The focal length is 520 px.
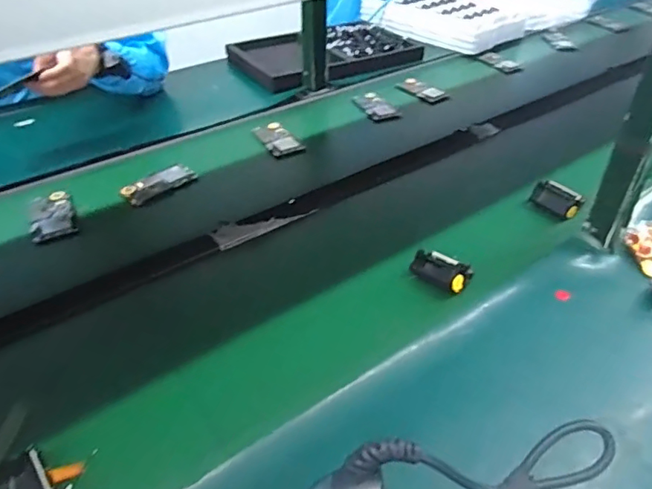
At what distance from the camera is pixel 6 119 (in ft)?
3.51

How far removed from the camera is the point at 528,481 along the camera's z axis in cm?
27.7

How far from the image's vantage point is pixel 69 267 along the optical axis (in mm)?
811

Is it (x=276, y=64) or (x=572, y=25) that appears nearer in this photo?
(x=276, y=64)

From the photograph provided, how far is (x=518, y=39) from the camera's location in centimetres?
144.4

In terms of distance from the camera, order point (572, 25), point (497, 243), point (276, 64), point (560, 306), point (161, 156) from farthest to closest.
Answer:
point (572, 25) > point (276, 64) > point (161, 156) > point (497, 243) > point (560, 306)

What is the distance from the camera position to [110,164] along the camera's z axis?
3.176 feet

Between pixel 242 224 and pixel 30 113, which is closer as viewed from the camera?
pixel 242 224

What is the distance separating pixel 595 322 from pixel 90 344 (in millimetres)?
654

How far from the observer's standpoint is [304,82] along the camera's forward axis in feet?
3.76

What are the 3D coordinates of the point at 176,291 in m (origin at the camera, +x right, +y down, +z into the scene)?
(-0.211, 0.066, 0.728)

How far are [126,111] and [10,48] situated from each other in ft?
3.32

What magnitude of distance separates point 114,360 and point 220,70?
0.87m

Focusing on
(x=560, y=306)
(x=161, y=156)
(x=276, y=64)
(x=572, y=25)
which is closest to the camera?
(x=560, y=306)

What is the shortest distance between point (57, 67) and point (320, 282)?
55.6 cm

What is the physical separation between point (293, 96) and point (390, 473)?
2.830 feet

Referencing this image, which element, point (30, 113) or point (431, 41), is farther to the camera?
point (431, 41)

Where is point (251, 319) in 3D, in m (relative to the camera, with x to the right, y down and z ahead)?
(-0.111, 0.113, 0.770)

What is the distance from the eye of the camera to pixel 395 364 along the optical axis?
566 millimetres

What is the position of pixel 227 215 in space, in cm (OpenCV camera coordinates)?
(-17.1, -5.1, 89.1)

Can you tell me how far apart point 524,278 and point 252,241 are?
1.293ft

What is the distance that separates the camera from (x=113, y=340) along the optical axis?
2.249 ft

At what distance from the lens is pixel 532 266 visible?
28.03 inches
